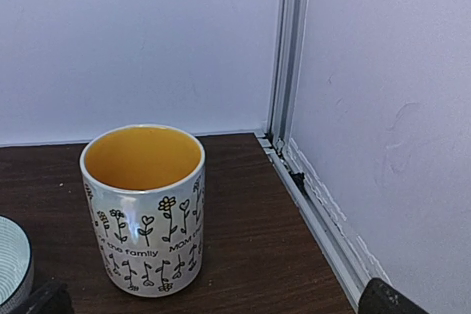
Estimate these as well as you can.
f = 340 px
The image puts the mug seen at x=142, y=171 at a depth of 27.4 centimetres.
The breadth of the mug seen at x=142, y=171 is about 7.8 centimetres.
